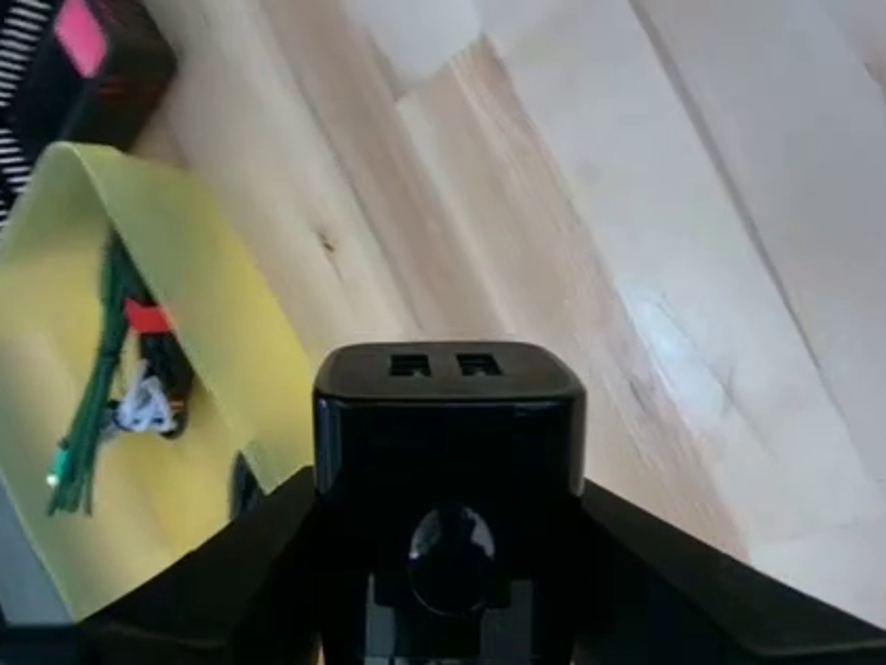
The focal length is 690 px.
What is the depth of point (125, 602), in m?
0.065
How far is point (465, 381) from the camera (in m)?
0.077
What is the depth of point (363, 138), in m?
0.279
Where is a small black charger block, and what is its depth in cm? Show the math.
Location: (450, 419)
Endpoints: (325, 520), (581, 520)
Size in the image = 581 − 325 = 256 px
Actual size ≈ 2.8 cm
Distance = focal length × actual size / size in the image = 690 × 2.8 / 256 = 7.5 cm
